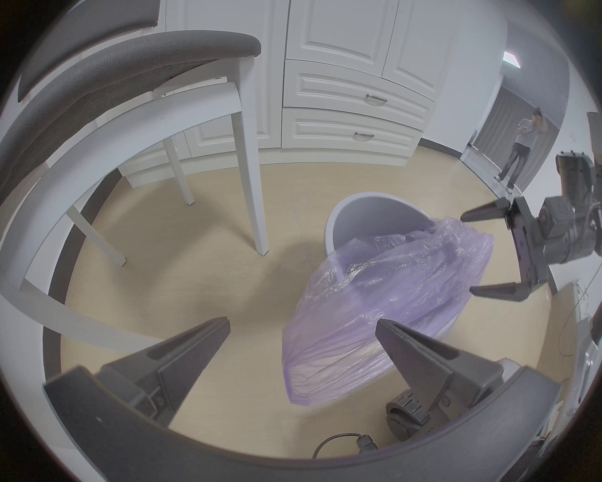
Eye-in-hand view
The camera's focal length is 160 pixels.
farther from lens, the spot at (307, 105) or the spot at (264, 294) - The spot at (307, 105).
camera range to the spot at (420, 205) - 66.7 cm.
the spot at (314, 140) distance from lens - 66.5 cm.
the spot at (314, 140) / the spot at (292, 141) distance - 10.4 cm.
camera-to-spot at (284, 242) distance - 47.7 cm.
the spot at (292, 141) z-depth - 64.9 cm.
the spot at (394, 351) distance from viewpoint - 6.7 cm.
